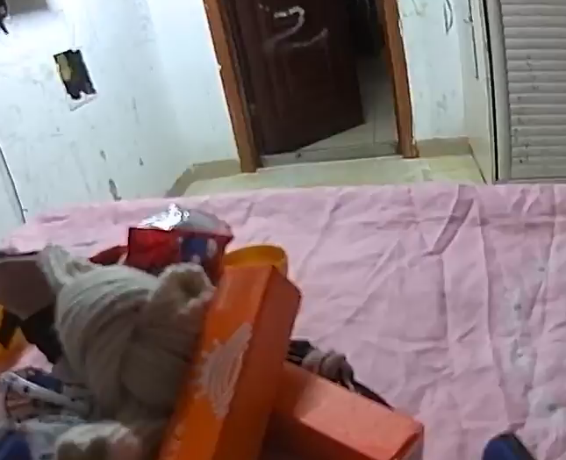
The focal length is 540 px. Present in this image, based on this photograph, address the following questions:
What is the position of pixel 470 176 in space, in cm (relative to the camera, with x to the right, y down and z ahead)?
(83.7, -25.0, 231.1)

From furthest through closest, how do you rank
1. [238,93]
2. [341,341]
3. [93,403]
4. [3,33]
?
[238,93], [3,33], [341,341], [93,403]

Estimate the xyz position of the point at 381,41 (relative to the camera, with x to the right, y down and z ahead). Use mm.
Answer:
(592, -1138, 3080)

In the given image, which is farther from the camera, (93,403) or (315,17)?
(315,17)

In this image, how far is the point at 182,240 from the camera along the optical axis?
22.9 cm

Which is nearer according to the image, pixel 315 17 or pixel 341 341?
pixel 341 341

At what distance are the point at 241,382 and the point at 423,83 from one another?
252.9 cm

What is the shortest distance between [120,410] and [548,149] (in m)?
2.076

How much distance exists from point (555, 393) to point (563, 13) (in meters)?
1.936

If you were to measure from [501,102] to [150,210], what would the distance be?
1757mm

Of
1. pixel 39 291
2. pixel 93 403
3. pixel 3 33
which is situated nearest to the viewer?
pixel 93 403

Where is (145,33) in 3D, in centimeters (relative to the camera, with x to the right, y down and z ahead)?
(-65.2, -96.8, 245.3)

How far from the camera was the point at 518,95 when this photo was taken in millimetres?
1844

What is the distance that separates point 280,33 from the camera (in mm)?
2718

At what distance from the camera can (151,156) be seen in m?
2.432

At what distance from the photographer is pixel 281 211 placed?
393mm

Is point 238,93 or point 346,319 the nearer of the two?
point 346,319

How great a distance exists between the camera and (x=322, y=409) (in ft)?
0.602

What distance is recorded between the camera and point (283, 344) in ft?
0.655

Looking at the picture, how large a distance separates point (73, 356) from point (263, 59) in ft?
8.761

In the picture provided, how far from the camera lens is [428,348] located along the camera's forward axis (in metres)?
0.237

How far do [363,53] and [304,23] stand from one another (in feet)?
1.691

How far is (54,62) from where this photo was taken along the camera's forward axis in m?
1.724
